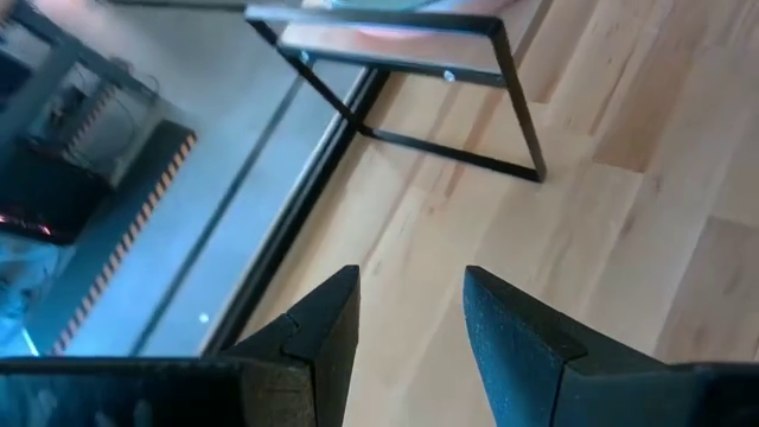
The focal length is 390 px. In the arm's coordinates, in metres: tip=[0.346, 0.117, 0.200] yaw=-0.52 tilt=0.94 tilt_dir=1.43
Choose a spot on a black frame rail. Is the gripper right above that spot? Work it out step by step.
Black frame rail: pixel (459, 24)
Spot straight below the gripper: (531, 366)
Error right in the image ≈ 0.020 m, after correcting for the viewing angle (in raw pixels, the point is left of the landing spot)
Error up in the image ≈ 0.129 m
Image right, in the arm's axes = (cos(yaw), sin(yaw)) = (cos(-0.52), sin(-0.52)) = (0.868, -0.497)
Image up, in the arm's axes = (-sin(yaw), cos(yaw)) = (0.497, 0.868)
Move = error right * image right + error up * image up = 0.020 * (0.868, -0.497) + 0.129 * (0.497, 0.868) = (0.081, 0.102) m
Target = tip + move = (0.346, 0.117) + (0.081, 0.102) = (0.427, 0.219) m
Distance to move = sqrt(0.081^2 + 0.102^2) = 0.130 m
Lined up (within 0.02 m)? 0.130 >= 0.02, so no
